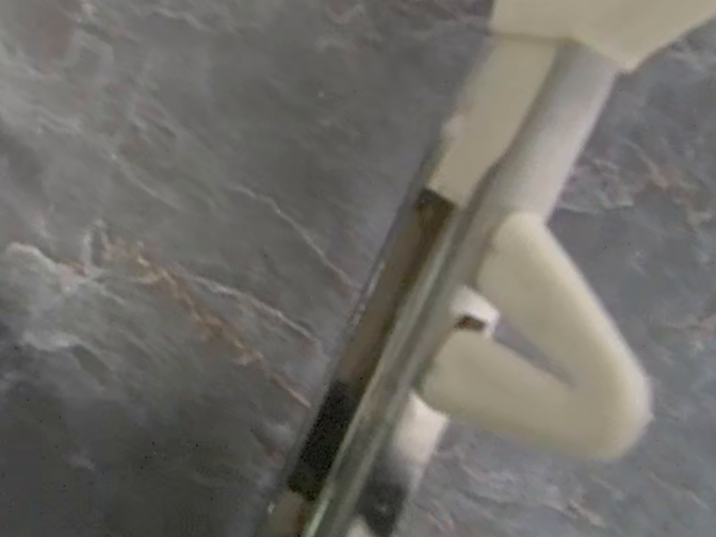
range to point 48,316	9.0 centimeters.
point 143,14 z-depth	8.5 centimeters.
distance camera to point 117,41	8.5 centimeters.
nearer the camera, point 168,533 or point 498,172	Point 498,172.
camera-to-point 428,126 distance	10.6 centimeters.
